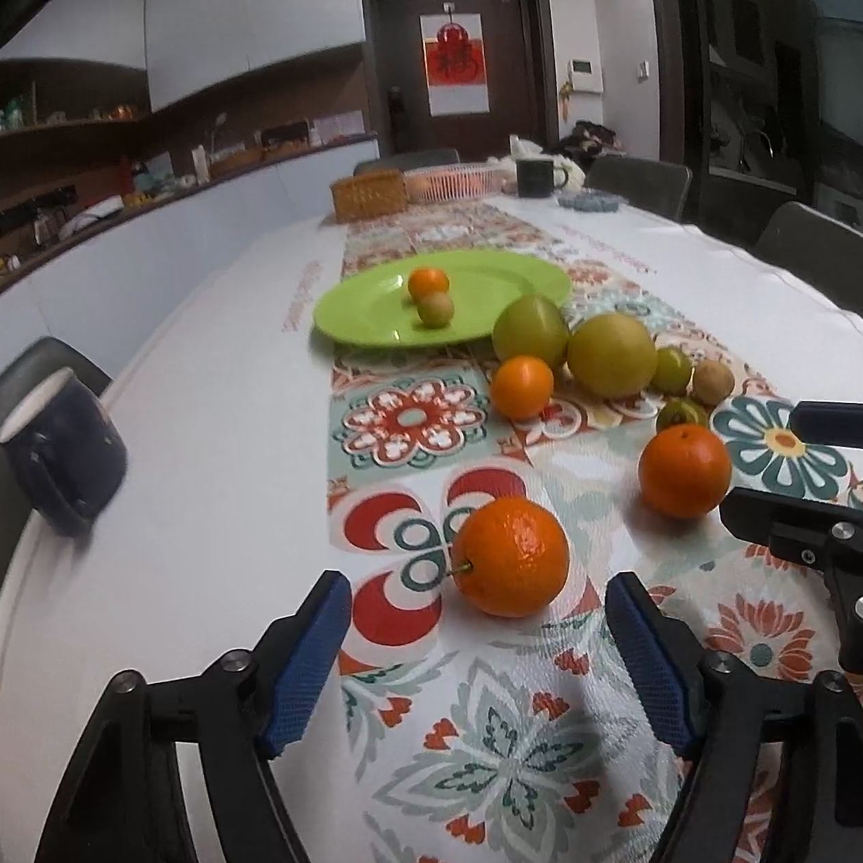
is the wicker box at column 377, row 194 closer to the camera than the orange at column 511, row 553 or farther? select one please
1. farther
2. closer
1.
Horizontally in the image, is the wicker box at column 377, row 194 on the left or the right of the black mug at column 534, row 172?
1. right
2. left
2.
Measured against the wicker box at column 377, row 194, does the orange at column 511, row 553 sit left or right in the frame?
1. left
2. right
2.
The orange at column 511, row 553 is where the black mug needs to go. Does it have to move closer to the camera or farther from the camera?
1. closer
2. farther
1.
Looking at the frame, which way is the black mug from the orange at column 511, row 553, up or down?
1. down
2. up
2.
